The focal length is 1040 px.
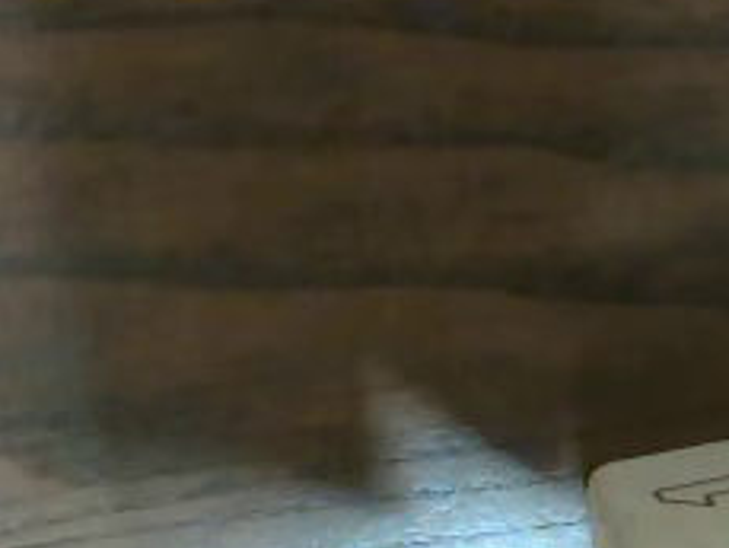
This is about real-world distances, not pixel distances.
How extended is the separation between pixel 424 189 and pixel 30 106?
1.58 inches

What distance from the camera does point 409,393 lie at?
114 mm

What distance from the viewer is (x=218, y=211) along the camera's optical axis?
0.366 feet

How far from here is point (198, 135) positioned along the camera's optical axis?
11.0 centimetres

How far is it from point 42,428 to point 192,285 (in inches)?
0.89

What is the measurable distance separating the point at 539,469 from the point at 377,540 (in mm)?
20

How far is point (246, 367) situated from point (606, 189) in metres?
0.04

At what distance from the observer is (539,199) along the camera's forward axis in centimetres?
11.0

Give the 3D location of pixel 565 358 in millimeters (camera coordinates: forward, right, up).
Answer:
(113, 22, -9)

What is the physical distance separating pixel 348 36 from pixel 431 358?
0.113ft

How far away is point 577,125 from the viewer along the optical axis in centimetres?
10.9

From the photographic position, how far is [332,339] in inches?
4.46

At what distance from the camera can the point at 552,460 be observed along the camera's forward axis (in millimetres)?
115

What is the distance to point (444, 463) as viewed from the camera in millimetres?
115

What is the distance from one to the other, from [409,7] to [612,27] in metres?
0.02

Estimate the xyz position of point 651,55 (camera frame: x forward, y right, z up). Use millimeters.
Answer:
(108, 30, 23)

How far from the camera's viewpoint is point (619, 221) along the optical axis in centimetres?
11.0

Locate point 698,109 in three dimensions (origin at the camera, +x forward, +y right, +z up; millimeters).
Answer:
(108, 36, 18)
